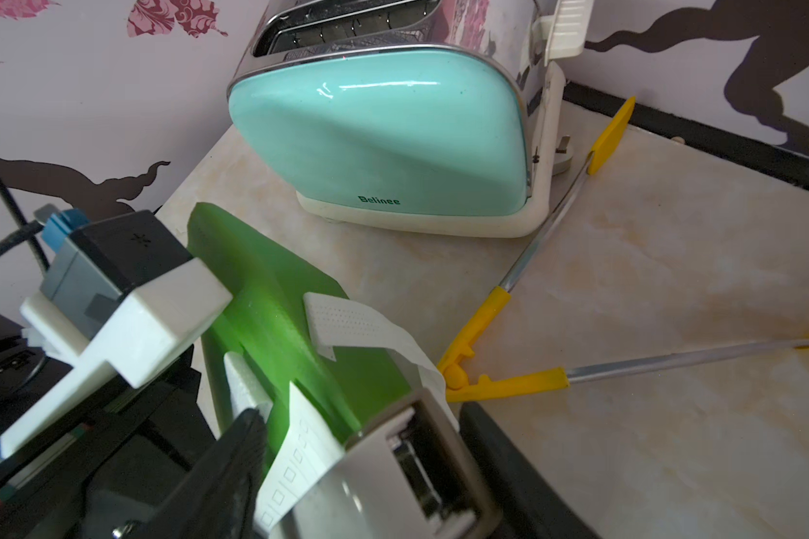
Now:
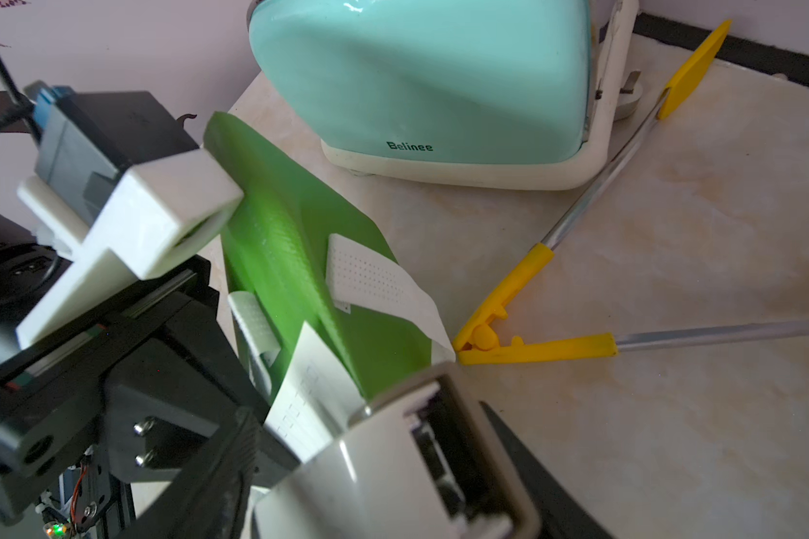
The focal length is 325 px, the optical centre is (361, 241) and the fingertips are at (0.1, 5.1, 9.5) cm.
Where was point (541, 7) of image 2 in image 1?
[480, 104]
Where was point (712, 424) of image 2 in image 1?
[652, 445]
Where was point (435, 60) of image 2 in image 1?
[397, 136]
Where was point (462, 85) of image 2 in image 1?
[422, 156]
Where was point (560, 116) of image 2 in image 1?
[506, 179]
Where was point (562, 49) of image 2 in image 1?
[500, 134]
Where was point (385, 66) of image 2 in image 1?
[354, 140]
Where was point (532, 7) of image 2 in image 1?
[473, 105]
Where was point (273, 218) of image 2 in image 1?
[256, 284]
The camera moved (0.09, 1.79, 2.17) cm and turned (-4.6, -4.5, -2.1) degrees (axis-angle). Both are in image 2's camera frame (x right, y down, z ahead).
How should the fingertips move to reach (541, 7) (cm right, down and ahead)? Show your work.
In image 1: (480, 104)
Lens distortion: small
Corrected for the turn = (480, 104) rotated by (4.6, 4.5, 2.1) degrees = (521, 72)
Disparity in y = 72 - 7 = 65 px
Pixels from centre = 72 - 241 = -169 px
Depth = (focal length · move down - pixels from centre · move ahead) / disparity = (325 · 1.79 - (-169) · 2.17) / 65 = (581.75 - (-366.73)) / 65 = 948.48 / 65 = 14.6 cm
Right of the camera ≈ 8.1 cm
Down from the camera ≈ -9.8 cm
Offset = (right, down, depth) - fingertips = (8.1, -9.8, 14.6) - (0.1, 5.1, 9.5) = (8.0, -14.9, 5.1) cm
Between the fingers? no
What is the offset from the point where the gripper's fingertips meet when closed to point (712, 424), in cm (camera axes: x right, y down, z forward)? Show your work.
In image 1: (652, 445)
Lens distortion: small
Corrected for the turn = (652, 445) rotated by (4.6, 4.5, 2.1) degrees = (678, 435)
Disparity in x = 678 - 712 = -34 px
Pixels from centre = 678 - 361 = 317 px
Depth = (focal length · move right - pixels from centre · move ahead) / disparity = (325 · 0.09 - 317 · 2.17) / (-34) = (29.25 - 687.89) / (-34) = -658.64 / (-34) = 19.4 cm
Right of the camera ≈ 21.0 cm
Down from the camera ≈ 10.2 cm
Offset = (right, down, depth) - fingertips = (21.0, 10.2, 19.4) - (0.1, 5.1, 9.5) = (20.9, 5.1, 9.9) cm
Between the fingers? no
